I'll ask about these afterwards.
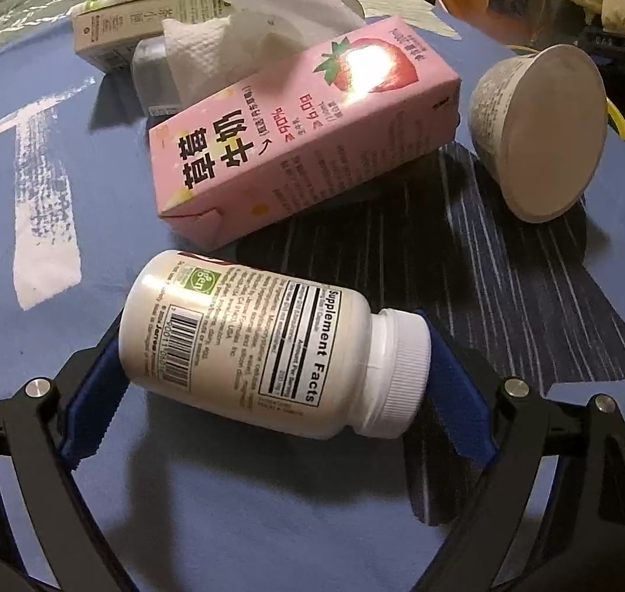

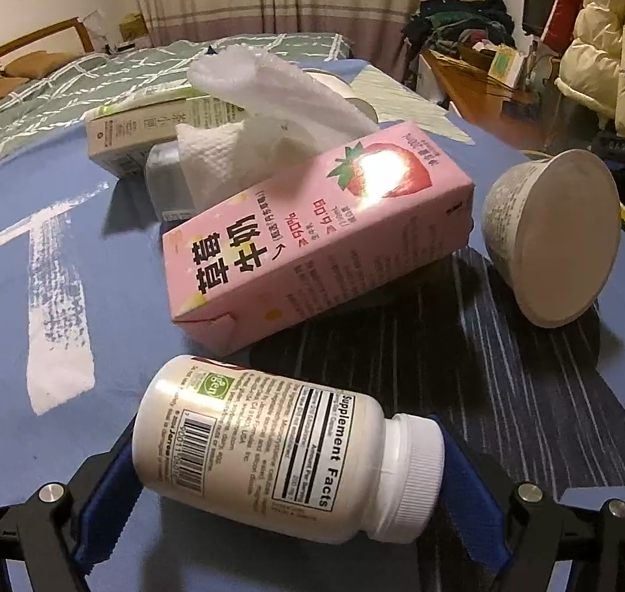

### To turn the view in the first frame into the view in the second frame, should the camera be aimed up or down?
up

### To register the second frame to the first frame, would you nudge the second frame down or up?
up

